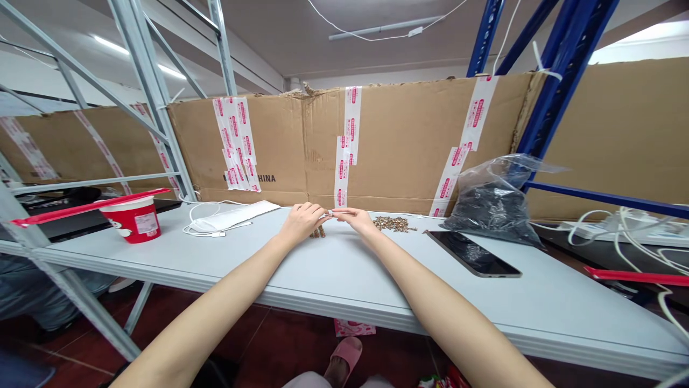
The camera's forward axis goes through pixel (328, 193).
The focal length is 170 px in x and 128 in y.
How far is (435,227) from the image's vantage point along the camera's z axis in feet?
1.523

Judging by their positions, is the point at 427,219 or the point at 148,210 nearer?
the point at 148,210

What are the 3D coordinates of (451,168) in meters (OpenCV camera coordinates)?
(0.366, -0.097, 0.500)

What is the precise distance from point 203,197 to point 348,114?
2.413ft

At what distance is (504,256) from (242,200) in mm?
805

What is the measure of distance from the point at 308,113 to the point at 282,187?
34.1cm

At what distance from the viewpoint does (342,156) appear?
54.3 centimetres

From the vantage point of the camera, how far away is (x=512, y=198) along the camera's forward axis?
0.391 m

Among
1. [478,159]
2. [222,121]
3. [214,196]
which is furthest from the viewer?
[214,196]

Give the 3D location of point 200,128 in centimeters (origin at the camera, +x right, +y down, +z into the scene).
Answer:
(-45.1, -30.7, 59.6)

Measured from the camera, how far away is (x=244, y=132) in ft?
1.879

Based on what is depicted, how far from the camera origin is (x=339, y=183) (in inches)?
22.92

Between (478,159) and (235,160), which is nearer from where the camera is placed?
(478,159)

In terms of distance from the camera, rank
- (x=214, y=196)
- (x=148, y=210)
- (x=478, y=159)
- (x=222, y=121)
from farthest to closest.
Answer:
(x=214, y=196) → (x=222, y=121) → (x=478, y=159) → (x=148, y=210)

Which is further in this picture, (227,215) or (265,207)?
(265,207)

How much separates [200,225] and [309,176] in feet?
1.229

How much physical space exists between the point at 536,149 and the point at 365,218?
518 mm

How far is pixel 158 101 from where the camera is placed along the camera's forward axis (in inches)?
22.35

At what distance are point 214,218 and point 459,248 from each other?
0.729 metres

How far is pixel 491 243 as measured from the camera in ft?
1.243

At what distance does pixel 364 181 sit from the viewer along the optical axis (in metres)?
0.563

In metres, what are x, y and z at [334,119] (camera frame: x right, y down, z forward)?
(0.021, -0.294, 0.506)

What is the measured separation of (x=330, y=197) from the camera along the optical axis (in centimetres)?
61.1
